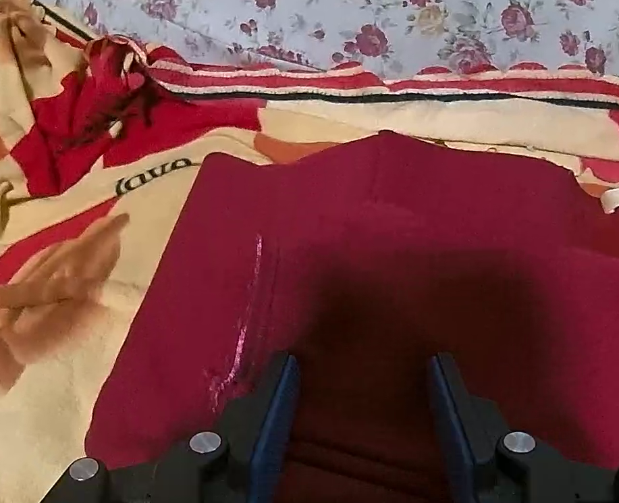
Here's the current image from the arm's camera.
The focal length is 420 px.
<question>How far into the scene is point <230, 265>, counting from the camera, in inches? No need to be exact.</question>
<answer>Close to 6 in.</answer>
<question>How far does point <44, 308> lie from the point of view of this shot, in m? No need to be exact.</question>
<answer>I'd say 0.18 m.</answer>
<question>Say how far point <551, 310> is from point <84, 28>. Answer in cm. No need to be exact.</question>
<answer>I get 45 cm.</answer>
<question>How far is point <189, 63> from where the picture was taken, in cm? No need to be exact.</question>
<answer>About 32 cm.</answer>
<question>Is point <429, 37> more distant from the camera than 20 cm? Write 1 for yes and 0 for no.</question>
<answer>1</answer>
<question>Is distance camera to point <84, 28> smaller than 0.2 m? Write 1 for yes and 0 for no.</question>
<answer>0</answer>
